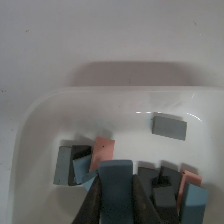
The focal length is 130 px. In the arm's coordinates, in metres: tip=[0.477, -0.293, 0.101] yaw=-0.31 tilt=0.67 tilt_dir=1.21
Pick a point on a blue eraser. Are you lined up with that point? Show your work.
Blue eraser: pixel (115, 193)
Spot straight below the gripper: (114, 180)
Gap right in the image ≈ 0.001 m
Gap up in the image ≈ -0.003 m
Image right, in the arm's axes = (cos(yaw), sin(yaw)) = (cos(-0.31), sin(-0.31)) = (0.952, -0.305)
Image up, in the arm's axes = (-sin(yaw), cos(yaw)) = (0.305, 0.952)
Move = gap right · image right + gap up · image up = 0.001 · (0.952, -0.305) + (-0.003) · (0.305, 0.952) = (0.000, -0.003) m
Target = tip + move = (0.477, -0.293) + (0.000, -0.003) = (0.477, -0.296) m
Distance to move = √(0.000² + (-0.003)²) = 0.003 m
Lined up (within 0.02 m)? 0.003 < 0.02, so yes
